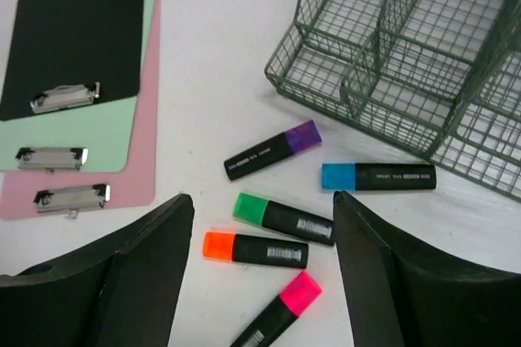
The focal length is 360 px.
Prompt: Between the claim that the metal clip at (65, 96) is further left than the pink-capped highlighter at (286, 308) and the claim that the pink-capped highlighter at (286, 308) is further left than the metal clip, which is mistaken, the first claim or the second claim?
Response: the second claim

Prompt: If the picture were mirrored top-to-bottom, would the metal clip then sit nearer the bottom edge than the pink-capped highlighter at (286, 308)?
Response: yes

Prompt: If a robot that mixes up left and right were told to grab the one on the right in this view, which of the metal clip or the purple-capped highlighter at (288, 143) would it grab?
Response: the metal clip

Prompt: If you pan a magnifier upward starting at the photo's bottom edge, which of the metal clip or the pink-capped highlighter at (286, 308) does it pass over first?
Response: the pink-capped highlighter

